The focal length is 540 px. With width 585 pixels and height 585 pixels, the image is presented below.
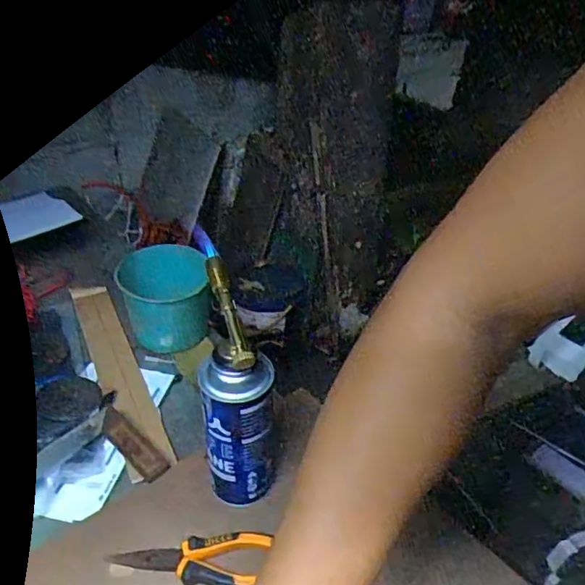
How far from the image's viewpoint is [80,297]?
823mm

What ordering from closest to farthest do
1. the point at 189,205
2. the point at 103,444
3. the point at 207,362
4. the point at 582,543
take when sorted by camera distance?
the point at 207,362
the point at 582,543
the point at 103,444
the point at 189,205

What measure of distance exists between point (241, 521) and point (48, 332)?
39.7 cm

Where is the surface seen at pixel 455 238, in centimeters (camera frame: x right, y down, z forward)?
(8.7, -2.9, 29.0)

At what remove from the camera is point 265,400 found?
47.3 cm

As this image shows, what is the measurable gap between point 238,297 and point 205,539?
95.0cm

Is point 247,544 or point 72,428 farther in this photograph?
point 72,428

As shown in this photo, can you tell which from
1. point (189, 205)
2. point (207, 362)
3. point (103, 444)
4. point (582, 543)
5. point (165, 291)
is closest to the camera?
point (207, 362)

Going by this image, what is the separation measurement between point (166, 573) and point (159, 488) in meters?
0.098

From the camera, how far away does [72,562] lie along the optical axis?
49.3 cm

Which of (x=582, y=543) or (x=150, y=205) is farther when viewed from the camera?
(x=150, y=205)

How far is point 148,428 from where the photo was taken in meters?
0.631

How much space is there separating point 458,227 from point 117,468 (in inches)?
18.34

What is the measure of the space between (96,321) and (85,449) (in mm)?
245

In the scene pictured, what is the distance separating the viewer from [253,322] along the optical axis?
151.3cm

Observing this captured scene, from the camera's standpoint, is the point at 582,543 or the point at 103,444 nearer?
the point at 582,543

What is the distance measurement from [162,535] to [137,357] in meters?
0.279

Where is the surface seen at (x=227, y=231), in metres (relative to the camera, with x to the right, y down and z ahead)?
(-0.160, -0.151, 1.335)

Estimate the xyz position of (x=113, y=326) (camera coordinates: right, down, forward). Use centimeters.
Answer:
(-26.0, 5.0, 78.5)

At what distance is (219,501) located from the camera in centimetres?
54.9

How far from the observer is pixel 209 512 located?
54.0cm

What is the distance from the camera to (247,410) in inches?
18.60

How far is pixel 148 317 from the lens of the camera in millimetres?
702
